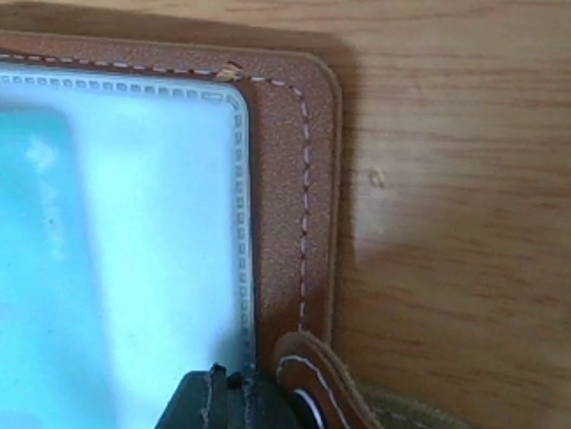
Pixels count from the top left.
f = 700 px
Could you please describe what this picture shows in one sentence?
A brown, stitched leather-like holder with a clear plastic sleeve and a pale blue-green card lies on a wooden surface, with a dark gripper tip at the bottom edge.
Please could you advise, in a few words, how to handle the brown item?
Grip its edge gently, without bending it.
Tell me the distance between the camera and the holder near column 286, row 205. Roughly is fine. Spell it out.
eight centimetres
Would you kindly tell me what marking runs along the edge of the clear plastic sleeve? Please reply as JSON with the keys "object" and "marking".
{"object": "clear plastic sleeve", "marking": "a row of small rectangular embossed dashes"}
